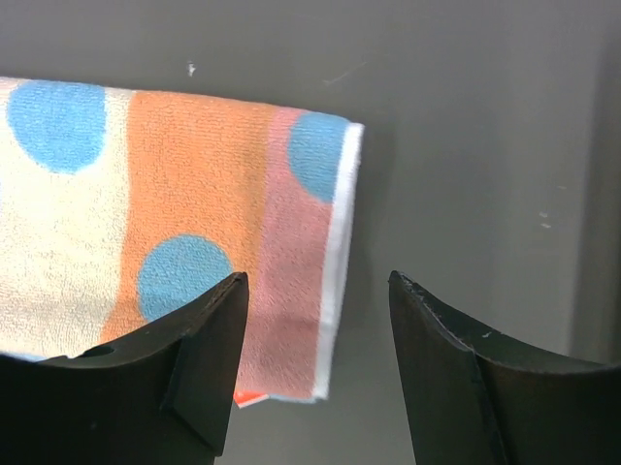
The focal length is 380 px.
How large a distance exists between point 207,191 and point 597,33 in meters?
0.18

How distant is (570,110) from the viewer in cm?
16.8

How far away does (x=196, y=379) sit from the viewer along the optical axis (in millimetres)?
88

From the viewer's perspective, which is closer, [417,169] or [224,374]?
[224,374]

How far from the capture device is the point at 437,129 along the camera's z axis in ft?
0.57

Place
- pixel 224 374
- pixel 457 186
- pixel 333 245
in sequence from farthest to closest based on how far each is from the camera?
pixel 457 186
pixel 333 245
pixel 224 374

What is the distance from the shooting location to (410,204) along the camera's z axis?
17.5cm

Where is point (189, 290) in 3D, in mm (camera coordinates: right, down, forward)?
(-55, 25, 164)

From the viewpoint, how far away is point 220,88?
0.18 metres

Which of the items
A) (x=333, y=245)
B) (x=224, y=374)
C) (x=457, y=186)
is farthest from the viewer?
(x=457, y=186)

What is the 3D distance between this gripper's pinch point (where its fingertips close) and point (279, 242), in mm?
23

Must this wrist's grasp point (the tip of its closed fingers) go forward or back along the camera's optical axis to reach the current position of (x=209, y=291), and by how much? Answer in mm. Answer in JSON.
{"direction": "back", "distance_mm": 29}

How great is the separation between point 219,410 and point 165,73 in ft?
0.50

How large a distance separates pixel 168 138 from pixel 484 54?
0.14m

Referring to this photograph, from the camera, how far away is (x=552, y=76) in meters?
0.17

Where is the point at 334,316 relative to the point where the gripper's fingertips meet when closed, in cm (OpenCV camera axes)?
(0.7, 1.5, 0.7)

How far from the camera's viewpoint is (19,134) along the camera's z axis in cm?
16.0

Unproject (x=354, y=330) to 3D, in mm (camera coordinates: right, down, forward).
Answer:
(19, 46, 180)

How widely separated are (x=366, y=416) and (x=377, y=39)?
17.7cm

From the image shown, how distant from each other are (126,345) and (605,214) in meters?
0.20

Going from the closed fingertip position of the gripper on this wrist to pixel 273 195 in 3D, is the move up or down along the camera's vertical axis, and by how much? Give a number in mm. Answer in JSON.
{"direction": "up", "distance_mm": 34}

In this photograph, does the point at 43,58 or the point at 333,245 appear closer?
the point at 333,245

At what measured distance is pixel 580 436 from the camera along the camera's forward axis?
0.04m

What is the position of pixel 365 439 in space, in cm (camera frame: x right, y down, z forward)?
(2.4, 10.0, 18.2)

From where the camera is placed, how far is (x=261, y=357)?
15.9 cm

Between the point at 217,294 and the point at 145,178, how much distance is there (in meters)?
0.07

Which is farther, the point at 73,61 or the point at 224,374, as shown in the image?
the point at 73,61
